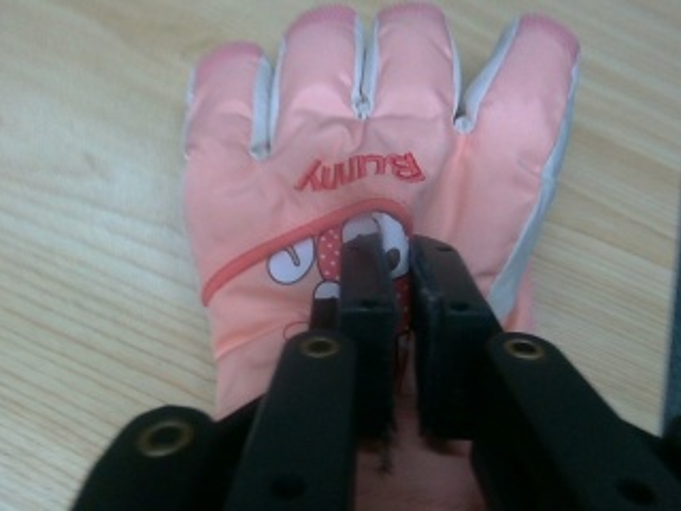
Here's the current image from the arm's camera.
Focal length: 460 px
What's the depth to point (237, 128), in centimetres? Looking through the camera, point (237, 128) is about 11.7 cm away.
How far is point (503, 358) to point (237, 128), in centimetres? distance from point (503, 358) to point (237, 128) is roughly 8.5 cm
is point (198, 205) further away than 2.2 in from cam yep
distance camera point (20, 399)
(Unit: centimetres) The z-distance from the camera to point (20, 399) is 11.5 cm.
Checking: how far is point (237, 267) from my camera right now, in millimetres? The estimated depth of point (237, 267) from the camera is 103 mm.
